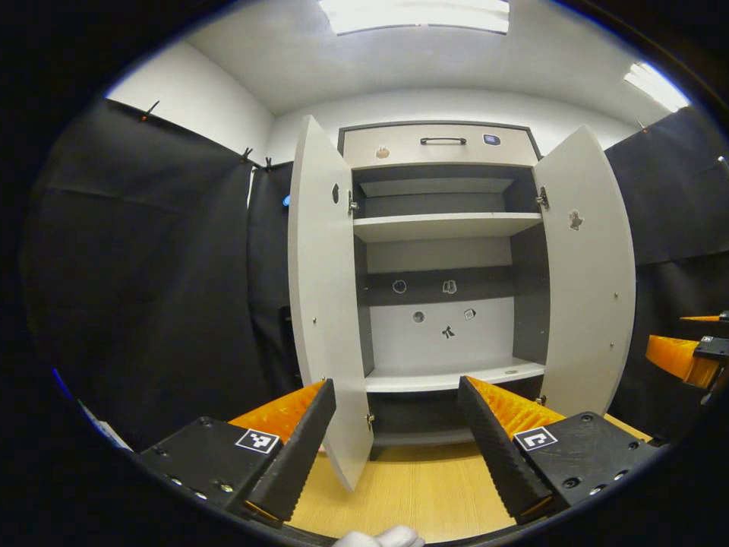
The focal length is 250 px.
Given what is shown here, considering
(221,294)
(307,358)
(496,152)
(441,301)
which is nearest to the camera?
(307,358)

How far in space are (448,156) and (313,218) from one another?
35.0 cm

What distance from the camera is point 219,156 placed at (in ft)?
2.692

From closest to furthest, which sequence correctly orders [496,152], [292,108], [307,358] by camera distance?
[307,358] < [496,152] < [292,108]

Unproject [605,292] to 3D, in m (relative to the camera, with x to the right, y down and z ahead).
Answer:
(0.356, 0.032, 0.227)

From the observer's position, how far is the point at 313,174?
30.8 cm

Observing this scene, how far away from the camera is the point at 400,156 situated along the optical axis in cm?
47.1

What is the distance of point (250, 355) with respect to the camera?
37.40 inches

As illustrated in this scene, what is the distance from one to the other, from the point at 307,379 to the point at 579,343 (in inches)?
17.59

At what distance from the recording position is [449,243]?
0.689m

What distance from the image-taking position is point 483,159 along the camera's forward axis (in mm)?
435

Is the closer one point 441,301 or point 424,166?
point 424,166

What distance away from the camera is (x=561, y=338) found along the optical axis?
0.349 metres

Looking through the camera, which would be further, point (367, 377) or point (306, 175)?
point (367, 377)

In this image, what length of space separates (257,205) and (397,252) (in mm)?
749

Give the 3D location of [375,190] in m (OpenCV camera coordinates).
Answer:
(0.025, -0.265, 0.646)

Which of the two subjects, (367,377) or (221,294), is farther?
(221,294)

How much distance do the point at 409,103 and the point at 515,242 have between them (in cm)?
153.0

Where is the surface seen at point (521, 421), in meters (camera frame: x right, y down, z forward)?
(0.068, 0.078, 0.074)

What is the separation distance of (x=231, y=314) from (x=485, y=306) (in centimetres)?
95.9

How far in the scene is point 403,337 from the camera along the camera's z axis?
705 millimetres

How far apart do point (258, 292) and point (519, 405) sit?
106.9 centimetres

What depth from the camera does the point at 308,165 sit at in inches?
11.55
